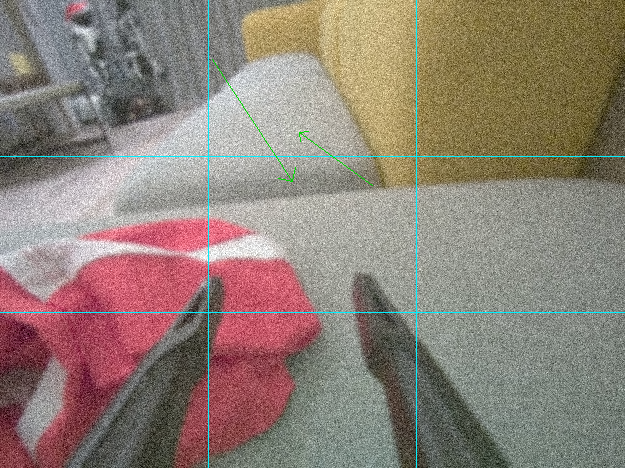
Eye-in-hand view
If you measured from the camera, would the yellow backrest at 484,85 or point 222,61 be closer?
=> The yellow backrest at 484,85.
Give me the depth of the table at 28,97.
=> 169.6 centimetres.
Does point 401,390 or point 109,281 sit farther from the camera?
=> Point 109,281.
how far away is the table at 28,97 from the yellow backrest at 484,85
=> 228.6 centimetres.
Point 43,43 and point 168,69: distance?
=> 126.6 centimetres.
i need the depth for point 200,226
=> 25.2 centimetres.
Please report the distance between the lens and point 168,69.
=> 314.3 centimetres.
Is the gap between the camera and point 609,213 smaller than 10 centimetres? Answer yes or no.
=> No.
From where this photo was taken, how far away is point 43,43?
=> 296.8 centimetres.
